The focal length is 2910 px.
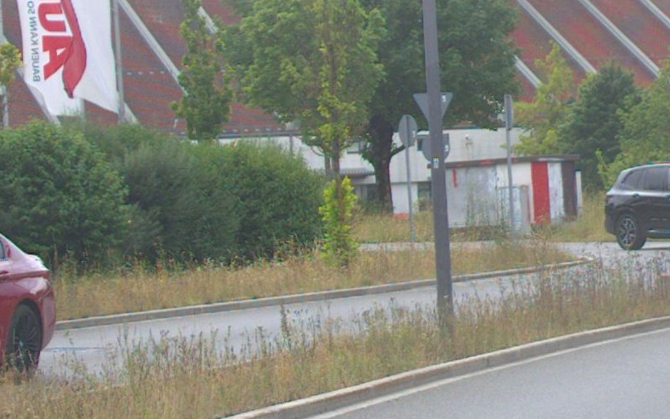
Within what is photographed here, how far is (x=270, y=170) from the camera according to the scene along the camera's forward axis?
173 ft

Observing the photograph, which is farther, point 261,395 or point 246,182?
point 246,182

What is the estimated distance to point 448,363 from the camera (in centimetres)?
2340

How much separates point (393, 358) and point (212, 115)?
35252 millimetres

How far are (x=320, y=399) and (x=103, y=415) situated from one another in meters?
2.81

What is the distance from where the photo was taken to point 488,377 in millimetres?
22887

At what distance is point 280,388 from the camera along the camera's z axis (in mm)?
20019

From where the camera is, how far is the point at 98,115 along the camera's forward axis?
51.6 m

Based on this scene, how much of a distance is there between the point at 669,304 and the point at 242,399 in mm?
11017

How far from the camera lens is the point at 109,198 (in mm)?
47759

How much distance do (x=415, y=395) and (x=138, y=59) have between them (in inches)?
1405

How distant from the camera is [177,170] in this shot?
4984cm

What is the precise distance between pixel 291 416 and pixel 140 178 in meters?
30.0

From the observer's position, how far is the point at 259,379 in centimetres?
1998

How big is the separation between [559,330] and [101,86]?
29303 millimetres

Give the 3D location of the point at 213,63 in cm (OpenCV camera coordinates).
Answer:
(-242, -290, 5835)

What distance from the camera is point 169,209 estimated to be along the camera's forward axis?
49873mm

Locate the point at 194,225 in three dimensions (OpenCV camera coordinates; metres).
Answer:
(-2.42, 0.28, 50.58)

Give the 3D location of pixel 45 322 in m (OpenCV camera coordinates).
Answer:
(-2.42, 0.94, 24.52)
